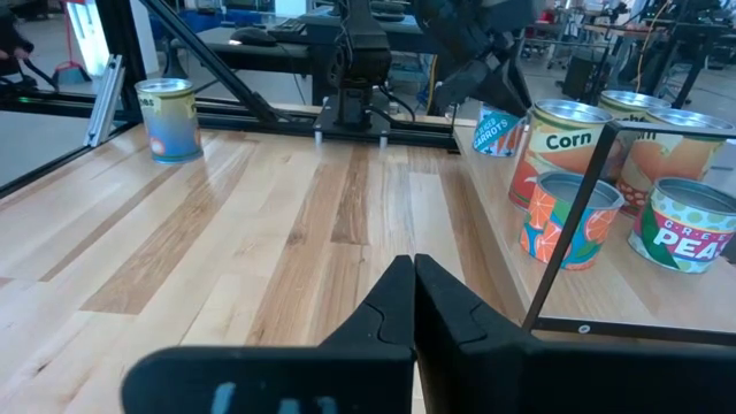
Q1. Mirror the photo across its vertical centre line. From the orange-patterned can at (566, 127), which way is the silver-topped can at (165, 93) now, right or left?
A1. right

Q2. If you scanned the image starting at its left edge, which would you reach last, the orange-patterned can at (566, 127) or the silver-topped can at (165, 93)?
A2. the orange-patterned can

